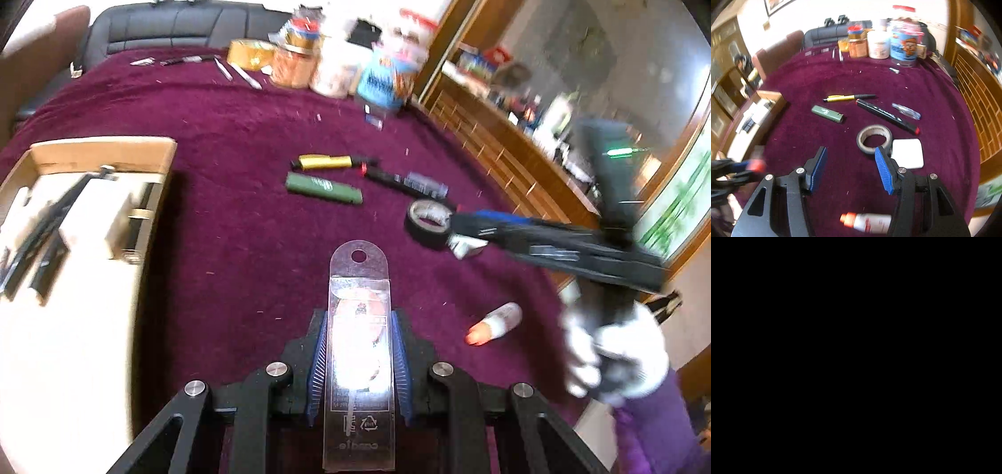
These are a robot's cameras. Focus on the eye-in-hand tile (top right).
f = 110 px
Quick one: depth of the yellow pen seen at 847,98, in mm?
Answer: The depth is 257 mm.
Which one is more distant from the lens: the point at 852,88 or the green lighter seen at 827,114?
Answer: the point at 852,88
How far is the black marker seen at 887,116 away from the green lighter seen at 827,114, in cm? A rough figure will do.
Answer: Somewhere around 12 cm.
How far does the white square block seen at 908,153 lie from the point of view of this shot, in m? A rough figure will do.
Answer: 0.15 m, roughly.
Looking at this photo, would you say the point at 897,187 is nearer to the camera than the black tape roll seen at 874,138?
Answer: Yep
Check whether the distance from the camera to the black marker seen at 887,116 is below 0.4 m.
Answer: Yep
